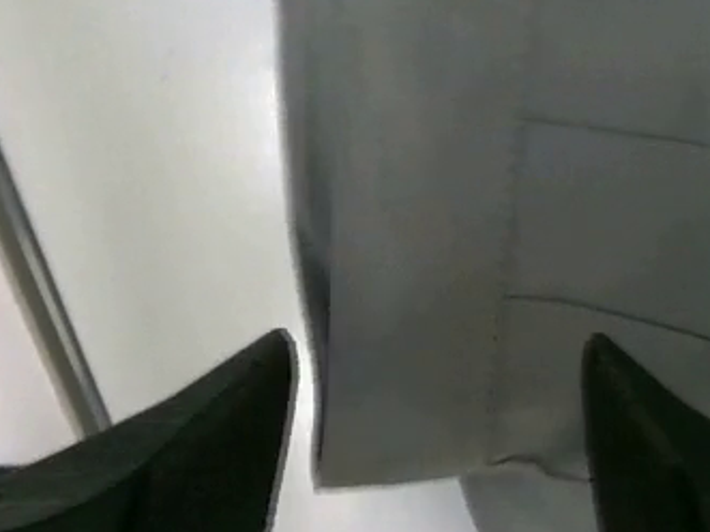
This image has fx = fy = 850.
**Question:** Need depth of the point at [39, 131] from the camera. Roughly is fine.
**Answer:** about 0.25 m

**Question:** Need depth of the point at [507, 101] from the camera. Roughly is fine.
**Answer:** about 0.20 m

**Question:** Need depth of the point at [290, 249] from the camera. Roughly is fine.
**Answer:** about 0.25 m

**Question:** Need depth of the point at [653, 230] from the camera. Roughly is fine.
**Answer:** about 0.21 m

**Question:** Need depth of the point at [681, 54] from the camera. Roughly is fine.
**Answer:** about 0.19 m

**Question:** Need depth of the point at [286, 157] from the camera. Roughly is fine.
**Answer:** about 0.23 m

